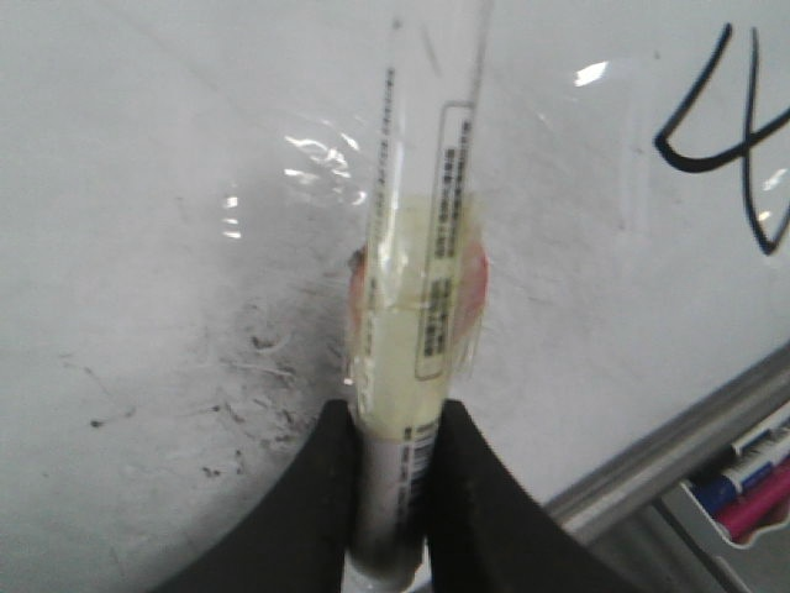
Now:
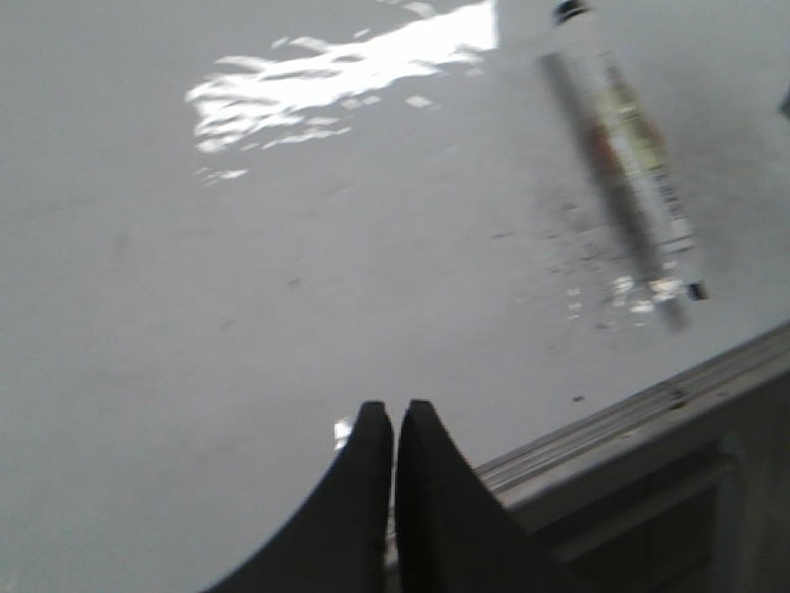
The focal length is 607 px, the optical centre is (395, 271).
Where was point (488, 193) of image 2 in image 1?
[73, 339]
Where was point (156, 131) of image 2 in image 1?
out of view
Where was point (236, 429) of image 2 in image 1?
out of view
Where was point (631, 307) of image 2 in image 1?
hidden
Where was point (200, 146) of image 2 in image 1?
out of view
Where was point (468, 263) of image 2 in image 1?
[18, 490]
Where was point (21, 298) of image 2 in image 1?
out of view
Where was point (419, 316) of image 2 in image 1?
out of view
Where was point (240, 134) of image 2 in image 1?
out of view
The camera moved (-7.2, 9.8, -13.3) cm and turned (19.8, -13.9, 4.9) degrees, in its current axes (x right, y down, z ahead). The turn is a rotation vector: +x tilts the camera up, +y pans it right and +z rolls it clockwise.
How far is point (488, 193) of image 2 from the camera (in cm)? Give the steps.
Match in image 1: (73, 339)
Lens distortion: small
With the camera's turn undone = (73, 339) rotated by (-19.8, 13.9, -4.9) degrees = (236, 575)
Shift in y = 575 - 193 = 382 px
Pixels from centre = 575 - 271 = 304 px
Depth = (focal length * move down - pixels from centre * move ahead) / shift = (607 * 9.8 - 304 * (-13.3)) / 382 = (5948.6 - (-4043.2)) / 382 = 9991.8 / 382 = 26.2 cm
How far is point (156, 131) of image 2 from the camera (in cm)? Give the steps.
Match in image 1: out of view, so can't triangulate
Depth by eye: about 23.6 cm
